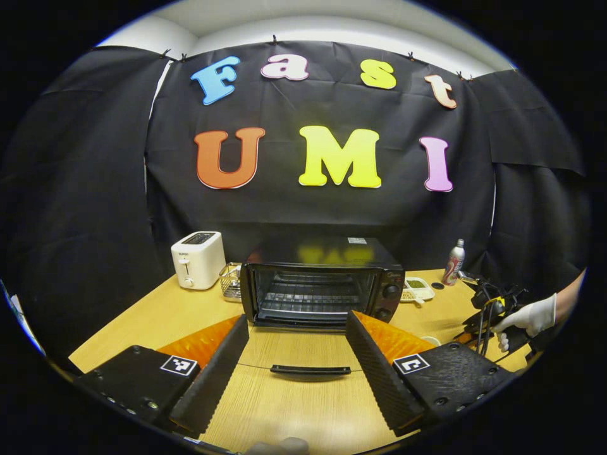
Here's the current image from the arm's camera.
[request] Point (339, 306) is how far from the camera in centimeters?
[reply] 43.9
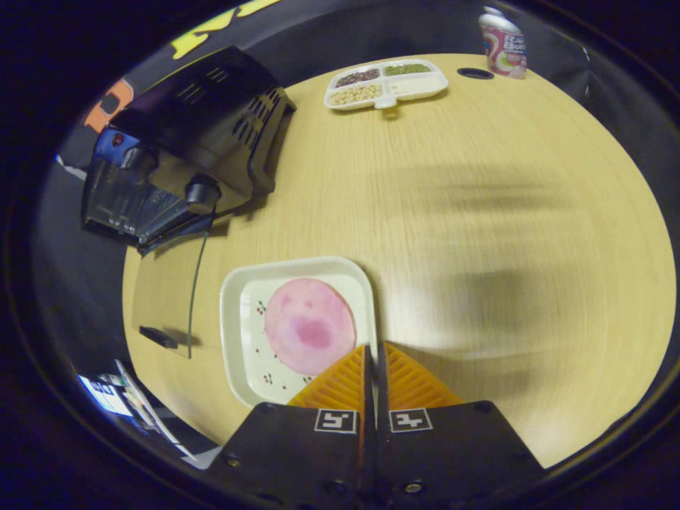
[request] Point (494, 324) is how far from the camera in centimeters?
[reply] 11.3
